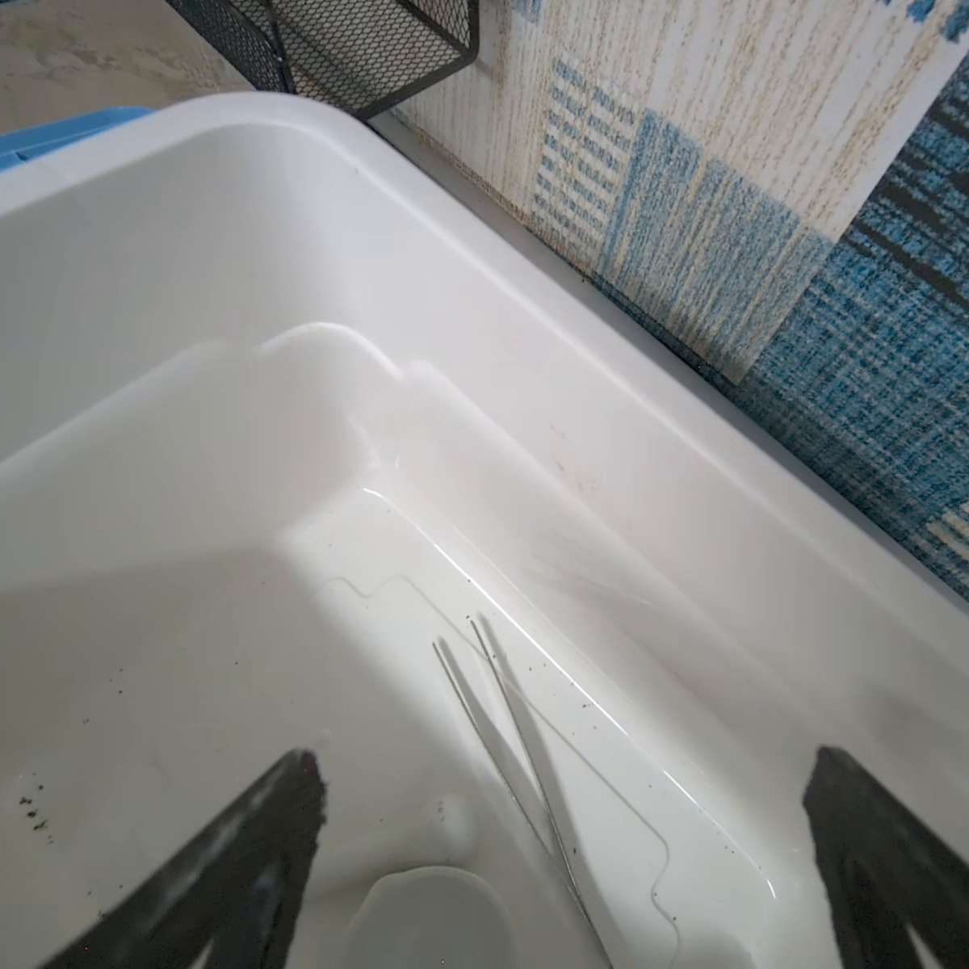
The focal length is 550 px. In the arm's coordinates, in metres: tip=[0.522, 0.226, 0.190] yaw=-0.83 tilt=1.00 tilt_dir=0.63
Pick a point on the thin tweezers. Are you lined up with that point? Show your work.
Thin tweezers: at (530, 761)
Going straight down, the gripper lands at: (494, 806)
Error right in the image ≈ 0.014 m
Error up in the image ≈ 0.015 m
Image right, in the arm's axes = (cos(yaw), sin(yaw)) = (cos(-0.83), sin(-0.83)) = (0.675, -0.738)
Image up, in the arm's axes = (-sin(yaw), cos(yaw)) = (0.738, 0.675)
Move = error right × image right + error up × image up = 0.014 × (0.675, -0.738) + 0.015 × (0.738, 0.675) = (0.021, 0.000) m
New position = tip + move = (0.522, 0.226) + (0.021, 0.000) = (0.543, 0.226) m
Length of the move = √(0.021² + 0.000²) = 0.021 m
Lined up (within 0.02 m)? 0.021 ≥ 0.02, so no
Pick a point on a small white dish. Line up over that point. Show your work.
Small white dish: at (429, 915)
Going straight down, the gripper lands at: (494, 806)
Error right in the image ≈ -0.023 m
Error up in the image ≈ -0.033 m
Image right, in the arm's axes = (cos(yaw), sin(yaw)) = (cos(-0.83), sin(-0.83)) = (0.675, -0.738)
Image up, in the arm's axes = (-sin(yaw), cos(yaw)) = (0.738, 0.675)
Move = error right × image right + error up × image up = -0.023 × (0.675, -0.738) + (-0.033) × (0.738, 0.675) = (-0.040, -0.005) m
New position = tip + move = (0.522, 0.226) + (-0.040, -0.005) = (0.482, 0.221) m
Length of the move = √((-0.040)² + (-0.005)²) = 0.040 m
Lined up before the move (within 0.02 m)? 0.040 ≥ 0.02, so no
